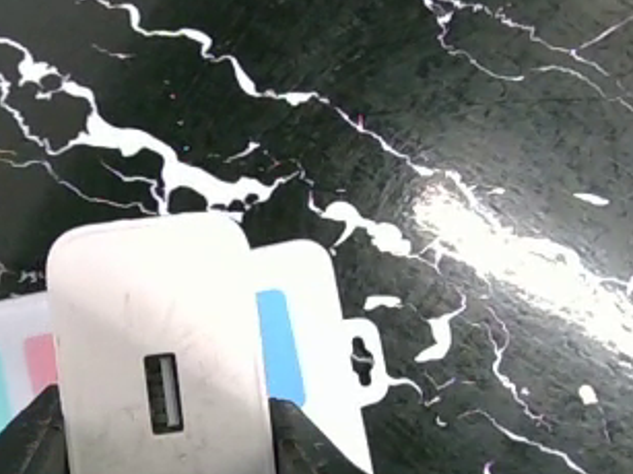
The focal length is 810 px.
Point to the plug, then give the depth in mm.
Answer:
[157, 404], 117 mm

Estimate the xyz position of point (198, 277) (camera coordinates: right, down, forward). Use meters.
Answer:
(-0.017, 0.006, 0.117)

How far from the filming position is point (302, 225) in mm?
254

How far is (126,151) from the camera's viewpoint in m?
0.252

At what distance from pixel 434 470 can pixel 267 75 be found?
133mm

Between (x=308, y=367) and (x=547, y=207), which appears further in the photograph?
(x=547, y=207)

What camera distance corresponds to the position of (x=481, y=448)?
25.4 cm

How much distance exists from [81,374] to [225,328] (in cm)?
2.2

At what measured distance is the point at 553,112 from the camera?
0.259 meters

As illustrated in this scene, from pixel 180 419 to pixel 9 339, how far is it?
0.399ft

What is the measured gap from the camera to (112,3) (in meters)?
0.254

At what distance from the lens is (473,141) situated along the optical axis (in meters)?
0.258

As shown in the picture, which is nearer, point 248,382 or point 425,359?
point 248,382

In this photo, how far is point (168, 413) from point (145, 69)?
0.528ft

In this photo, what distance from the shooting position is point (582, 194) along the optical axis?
0.259 m

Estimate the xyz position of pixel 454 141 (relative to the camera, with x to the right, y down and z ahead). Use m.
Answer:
(0.041, -0.028, 0.257)

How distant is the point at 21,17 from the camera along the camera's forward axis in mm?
253

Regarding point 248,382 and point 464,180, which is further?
point 464,180
